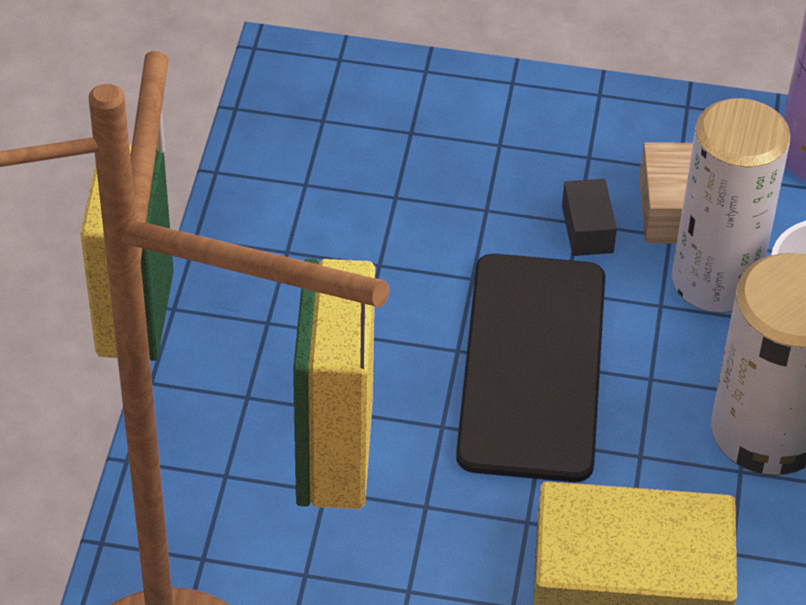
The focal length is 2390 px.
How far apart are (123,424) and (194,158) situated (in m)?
1.40

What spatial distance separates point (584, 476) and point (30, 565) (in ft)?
3.77

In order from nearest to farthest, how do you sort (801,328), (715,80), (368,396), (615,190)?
1. (368,396)
2. (801,328)
3. (615,190)
4. (715,80)

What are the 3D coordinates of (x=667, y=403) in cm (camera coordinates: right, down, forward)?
(15.2, 5.8, 137.7)

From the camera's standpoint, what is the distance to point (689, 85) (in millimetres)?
1547

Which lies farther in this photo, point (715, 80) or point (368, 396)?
point (715, 80)

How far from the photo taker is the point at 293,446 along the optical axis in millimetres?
1352

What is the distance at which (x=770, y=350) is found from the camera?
126.3 cm

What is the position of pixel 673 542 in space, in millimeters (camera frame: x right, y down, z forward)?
(144, 128, 1270)

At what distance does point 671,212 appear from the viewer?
1435mm

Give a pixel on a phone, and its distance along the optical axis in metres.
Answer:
[532,369], 1.381 metres

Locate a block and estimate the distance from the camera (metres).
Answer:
(589, 217), 1.440 metres

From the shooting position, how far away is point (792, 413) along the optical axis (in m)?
1.30

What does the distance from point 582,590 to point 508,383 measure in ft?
0.54

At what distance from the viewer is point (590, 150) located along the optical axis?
1.51m

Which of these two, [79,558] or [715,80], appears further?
[715,80]

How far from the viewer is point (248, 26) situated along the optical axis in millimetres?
1575

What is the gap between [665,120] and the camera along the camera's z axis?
1.53 metres

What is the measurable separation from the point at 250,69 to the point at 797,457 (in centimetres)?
45.3
